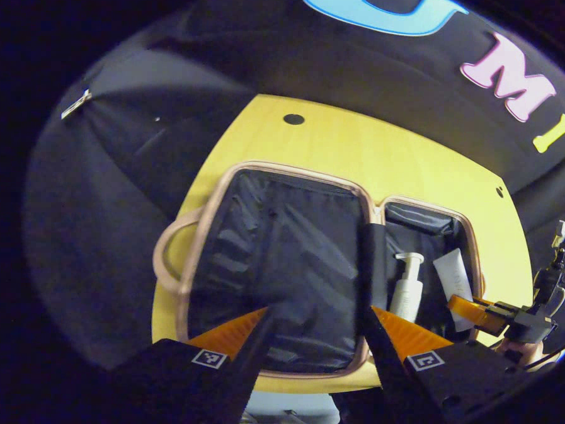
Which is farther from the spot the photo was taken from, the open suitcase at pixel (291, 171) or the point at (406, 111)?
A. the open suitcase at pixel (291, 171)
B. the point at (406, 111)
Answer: B.
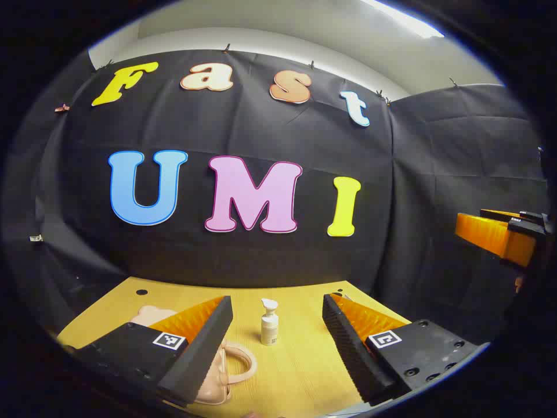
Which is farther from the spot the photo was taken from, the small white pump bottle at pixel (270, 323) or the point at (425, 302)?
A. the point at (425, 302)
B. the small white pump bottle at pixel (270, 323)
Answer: A.
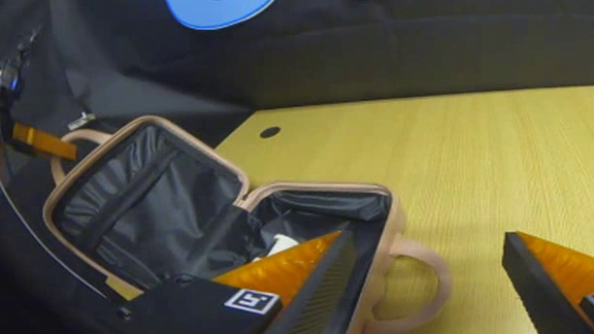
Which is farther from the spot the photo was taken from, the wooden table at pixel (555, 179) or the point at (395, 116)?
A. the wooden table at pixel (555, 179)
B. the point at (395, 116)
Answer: B.
